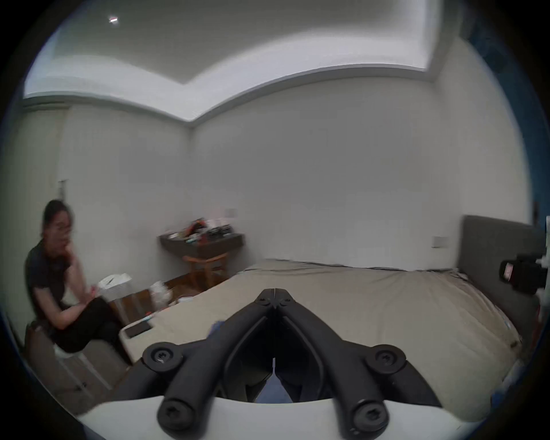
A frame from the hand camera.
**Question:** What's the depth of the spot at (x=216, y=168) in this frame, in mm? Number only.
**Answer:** 1937

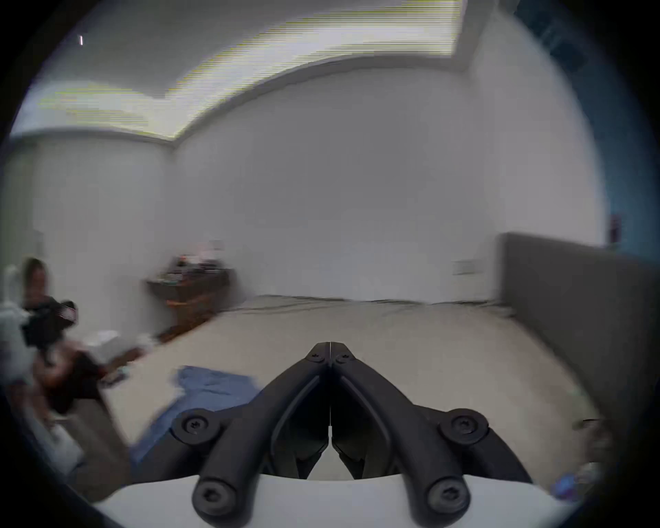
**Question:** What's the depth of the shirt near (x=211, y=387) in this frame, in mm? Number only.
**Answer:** 587

